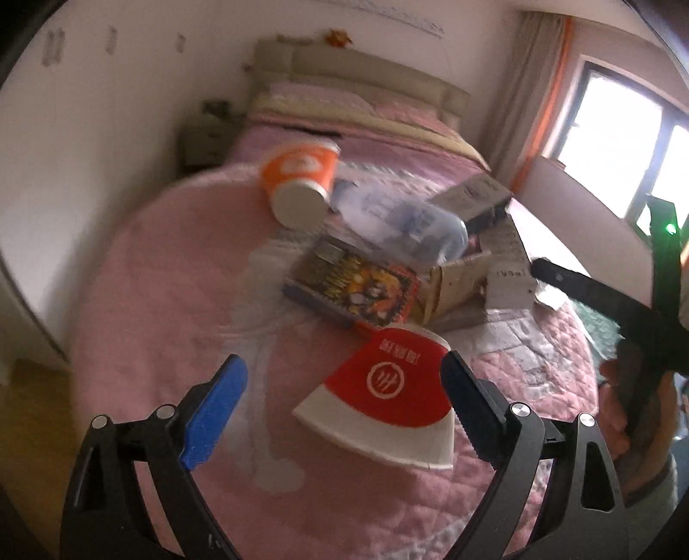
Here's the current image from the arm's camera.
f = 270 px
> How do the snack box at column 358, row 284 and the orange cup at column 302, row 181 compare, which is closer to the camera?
The snack box.
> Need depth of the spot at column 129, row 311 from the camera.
15.2cm.
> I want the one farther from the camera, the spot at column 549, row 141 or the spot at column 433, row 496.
The spot at column 549, row 141.
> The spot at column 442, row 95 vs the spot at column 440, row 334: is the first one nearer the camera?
No.
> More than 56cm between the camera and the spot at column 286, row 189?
No.
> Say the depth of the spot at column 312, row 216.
24.9cm.
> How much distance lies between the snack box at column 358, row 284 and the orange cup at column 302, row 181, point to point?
11.2cm.
